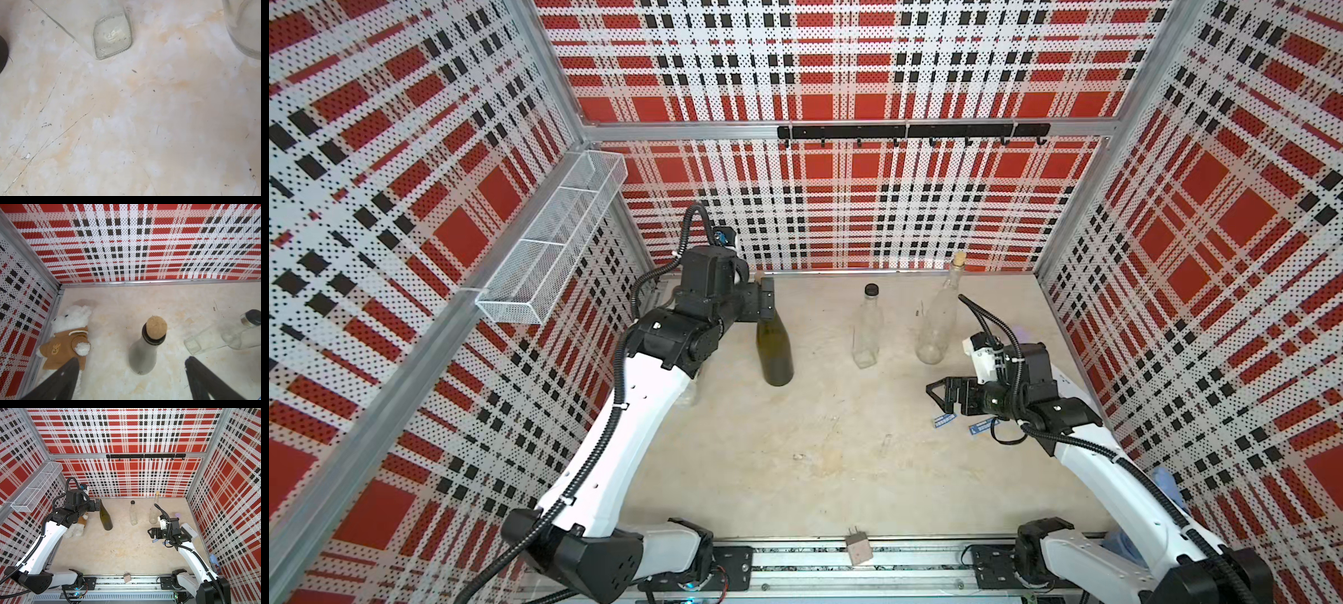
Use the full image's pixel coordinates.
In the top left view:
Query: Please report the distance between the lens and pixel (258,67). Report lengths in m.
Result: About 0.250 m
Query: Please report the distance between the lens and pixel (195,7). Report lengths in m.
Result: About 0.296 m
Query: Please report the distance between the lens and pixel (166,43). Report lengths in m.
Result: About 0.296 m
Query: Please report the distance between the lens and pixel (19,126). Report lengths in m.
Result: About 0.350 m
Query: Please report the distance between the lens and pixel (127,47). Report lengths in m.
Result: About 0.316 m
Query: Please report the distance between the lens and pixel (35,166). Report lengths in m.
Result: About 0.317 m
